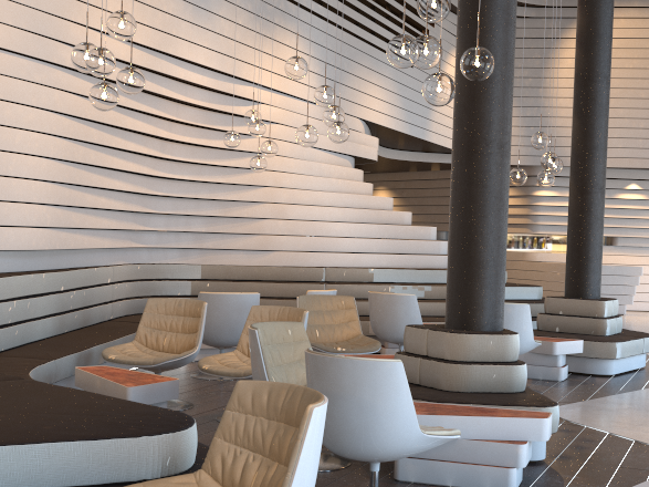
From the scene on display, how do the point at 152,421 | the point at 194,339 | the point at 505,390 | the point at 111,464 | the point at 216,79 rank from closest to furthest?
the point at 111,464, the point at 152,421, the point at 505,390, the point at 194,339, the point at 216,79

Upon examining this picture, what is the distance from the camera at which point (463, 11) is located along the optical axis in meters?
6.15

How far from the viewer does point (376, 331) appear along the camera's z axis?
365 inches

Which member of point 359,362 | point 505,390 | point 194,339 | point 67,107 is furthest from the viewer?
point 67,107

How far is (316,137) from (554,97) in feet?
38.4

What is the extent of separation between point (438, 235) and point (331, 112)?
1408 cm

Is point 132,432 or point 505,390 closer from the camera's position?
point 132,432

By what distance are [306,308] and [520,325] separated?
1825 millimetres

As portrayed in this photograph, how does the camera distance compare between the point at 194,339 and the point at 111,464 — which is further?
the point at 194,339

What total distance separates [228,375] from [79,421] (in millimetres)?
2725

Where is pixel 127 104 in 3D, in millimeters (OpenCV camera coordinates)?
(-1734, -1221, 8715)

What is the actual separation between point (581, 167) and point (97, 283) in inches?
198

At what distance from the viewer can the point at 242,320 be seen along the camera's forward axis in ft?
27.6

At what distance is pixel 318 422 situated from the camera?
119 inches

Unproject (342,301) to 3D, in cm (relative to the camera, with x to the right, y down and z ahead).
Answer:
(16, 51, 845)

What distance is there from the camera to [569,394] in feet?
26.9

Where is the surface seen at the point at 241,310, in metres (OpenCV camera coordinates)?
(-0.71, 0.58, 8.39)

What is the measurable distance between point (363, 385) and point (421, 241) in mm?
8166

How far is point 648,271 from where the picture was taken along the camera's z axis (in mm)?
18952

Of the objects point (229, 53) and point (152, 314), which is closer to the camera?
point (152, 314)

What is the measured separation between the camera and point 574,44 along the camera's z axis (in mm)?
17864

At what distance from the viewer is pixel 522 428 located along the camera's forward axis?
5008 millimetres

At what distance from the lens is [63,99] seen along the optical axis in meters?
7.79
